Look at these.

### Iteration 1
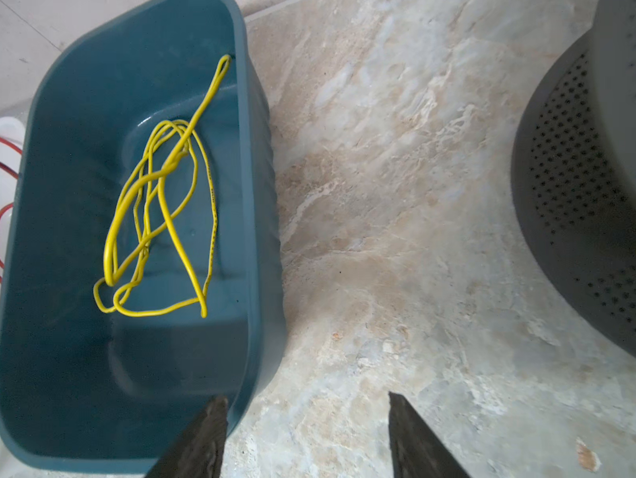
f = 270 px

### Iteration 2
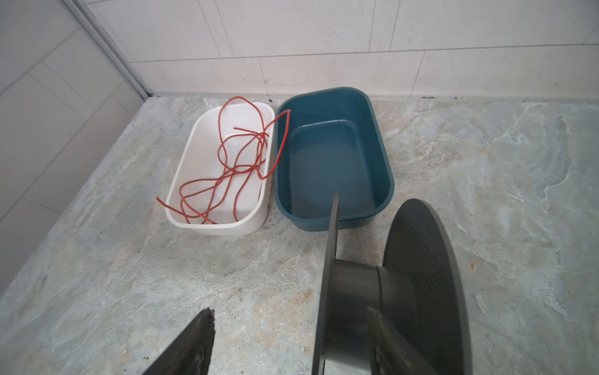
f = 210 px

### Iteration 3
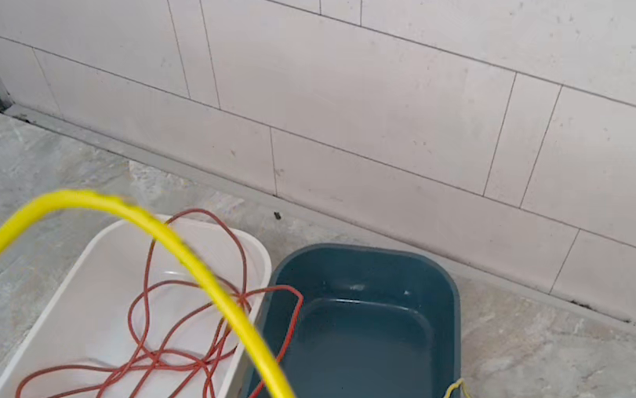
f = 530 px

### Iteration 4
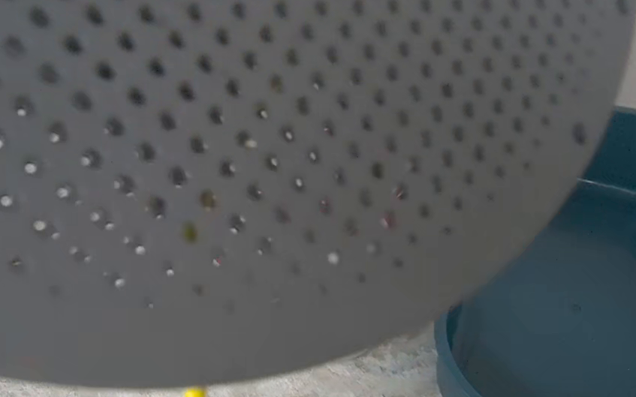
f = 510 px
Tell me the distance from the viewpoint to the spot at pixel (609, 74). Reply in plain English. Close to 11.6 centimetres.
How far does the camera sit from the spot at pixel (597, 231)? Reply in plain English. Depth: 43.4 centimetres.
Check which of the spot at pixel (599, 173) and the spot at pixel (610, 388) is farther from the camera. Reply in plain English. The spot at pixel (599, 173).
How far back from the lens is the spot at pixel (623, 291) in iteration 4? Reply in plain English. 40.5 centimetres from the camera.
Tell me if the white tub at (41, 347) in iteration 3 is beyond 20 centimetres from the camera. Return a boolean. true
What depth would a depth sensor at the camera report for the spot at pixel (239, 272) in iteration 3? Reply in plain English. The depth is 51.5 centimetres.
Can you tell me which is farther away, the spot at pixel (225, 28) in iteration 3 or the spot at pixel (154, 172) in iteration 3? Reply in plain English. the spot at pixel (154, 172) in iteration 3
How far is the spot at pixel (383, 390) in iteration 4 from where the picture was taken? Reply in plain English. Estimated at 35.4 centimetres.
